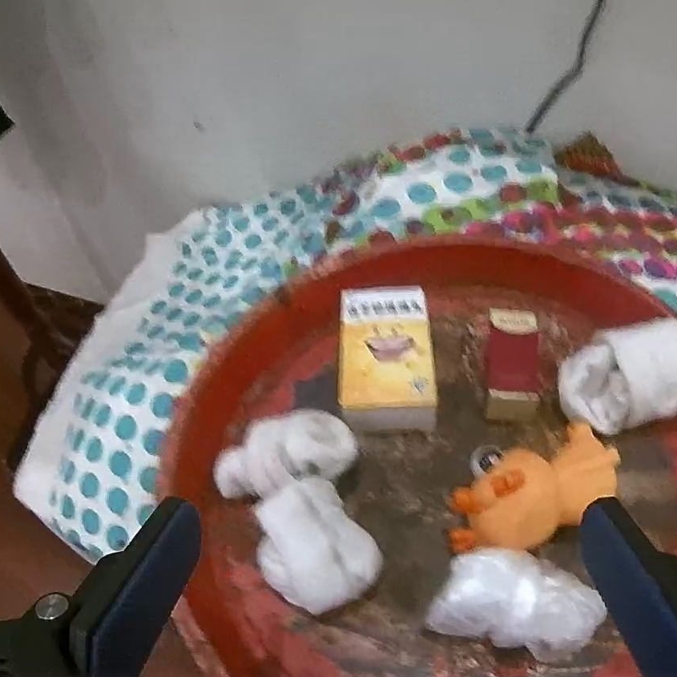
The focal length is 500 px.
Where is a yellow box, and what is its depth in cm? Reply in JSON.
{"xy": [385, 364], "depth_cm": 27.2}
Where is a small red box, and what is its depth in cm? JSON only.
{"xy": [511, 364], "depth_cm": 27.0}
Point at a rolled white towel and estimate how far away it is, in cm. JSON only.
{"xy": [629, 376], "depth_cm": 24.2}
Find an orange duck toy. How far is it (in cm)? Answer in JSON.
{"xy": [525, 499], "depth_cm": 20.0}
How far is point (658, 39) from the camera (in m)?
0.334
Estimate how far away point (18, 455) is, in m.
0.446
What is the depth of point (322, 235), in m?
0.481
